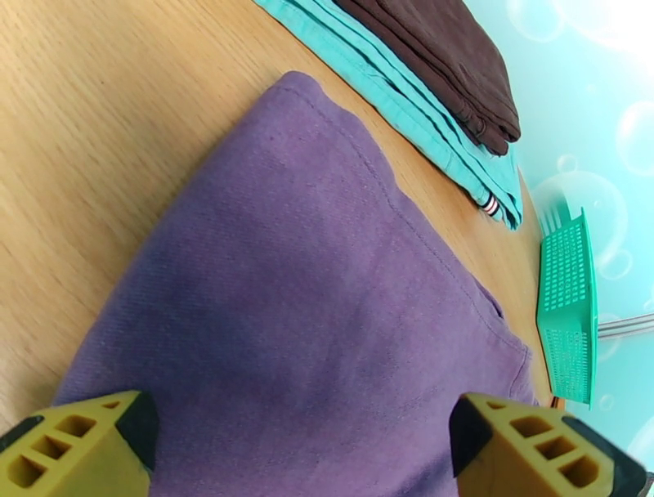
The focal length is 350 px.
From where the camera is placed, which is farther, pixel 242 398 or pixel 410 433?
pixel 410 433

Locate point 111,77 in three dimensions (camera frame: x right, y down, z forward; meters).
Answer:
(-0.078, -0.070, 0.107)

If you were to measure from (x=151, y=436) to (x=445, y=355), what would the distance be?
0.182m

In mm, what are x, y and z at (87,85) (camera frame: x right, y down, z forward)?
(-85, -65, 100)

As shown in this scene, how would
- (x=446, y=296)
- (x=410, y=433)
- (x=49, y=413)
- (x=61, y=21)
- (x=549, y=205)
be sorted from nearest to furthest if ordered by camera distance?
(x=49, y=413), (x=61, y=21), (x=410, y=433), (x=446, y=296), (x=549, y=205)

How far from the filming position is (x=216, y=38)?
141 mm

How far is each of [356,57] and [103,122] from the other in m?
0.158

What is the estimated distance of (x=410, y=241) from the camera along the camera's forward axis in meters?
0.186

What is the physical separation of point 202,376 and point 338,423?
7.1cm

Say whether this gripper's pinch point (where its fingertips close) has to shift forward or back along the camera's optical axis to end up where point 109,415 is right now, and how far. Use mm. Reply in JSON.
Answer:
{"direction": "back", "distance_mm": 19}

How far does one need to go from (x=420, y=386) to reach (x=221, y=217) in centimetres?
14.6

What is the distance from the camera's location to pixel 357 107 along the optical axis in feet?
0.660

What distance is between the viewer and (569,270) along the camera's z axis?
0.416 metres

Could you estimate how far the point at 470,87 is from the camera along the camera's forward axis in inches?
8.85

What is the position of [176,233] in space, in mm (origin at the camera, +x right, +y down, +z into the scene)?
(-43, -6, 108)

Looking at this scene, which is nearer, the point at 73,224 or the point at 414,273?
the point at 73,224

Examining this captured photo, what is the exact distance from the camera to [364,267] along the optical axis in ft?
0.542

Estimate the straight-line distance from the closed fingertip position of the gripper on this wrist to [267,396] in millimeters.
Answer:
37

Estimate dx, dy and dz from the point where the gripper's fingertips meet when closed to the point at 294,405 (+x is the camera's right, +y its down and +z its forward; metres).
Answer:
(-0.007, 0.014, 0.039)

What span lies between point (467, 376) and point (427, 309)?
3.02 inches

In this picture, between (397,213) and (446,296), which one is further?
(446,296)

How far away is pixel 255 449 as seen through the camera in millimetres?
114

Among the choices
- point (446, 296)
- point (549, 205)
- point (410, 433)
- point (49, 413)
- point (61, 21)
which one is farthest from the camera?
point (549, 205)

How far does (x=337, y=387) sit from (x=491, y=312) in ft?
0.565

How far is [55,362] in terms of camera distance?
0.269ft

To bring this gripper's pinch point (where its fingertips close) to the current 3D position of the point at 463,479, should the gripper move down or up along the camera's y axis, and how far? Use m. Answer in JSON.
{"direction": "down", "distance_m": 0.019}

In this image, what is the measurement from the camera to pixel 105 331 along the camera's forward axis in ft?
0.293
